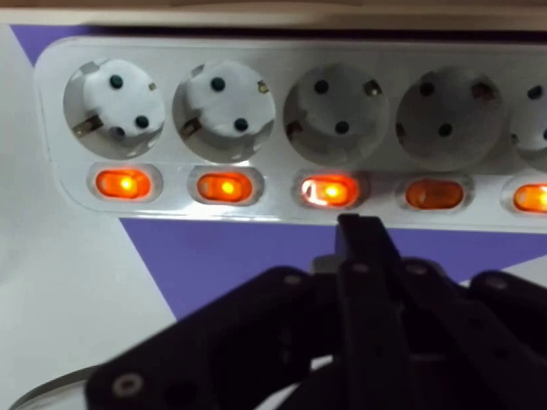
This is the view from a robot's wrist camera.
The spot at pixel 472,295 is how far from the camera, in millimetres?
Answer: 122 millimetres
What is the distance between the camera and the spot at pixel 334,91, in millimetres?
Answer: 197 millimetres
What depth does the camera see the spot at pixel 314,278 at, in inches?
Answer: 5.2 inches
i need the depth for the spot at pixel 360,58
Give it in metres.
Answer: 0.175 metres
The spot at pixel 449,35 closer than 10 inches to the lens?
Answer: yep
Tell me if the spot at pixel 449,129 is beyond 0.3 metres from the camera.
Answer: nope
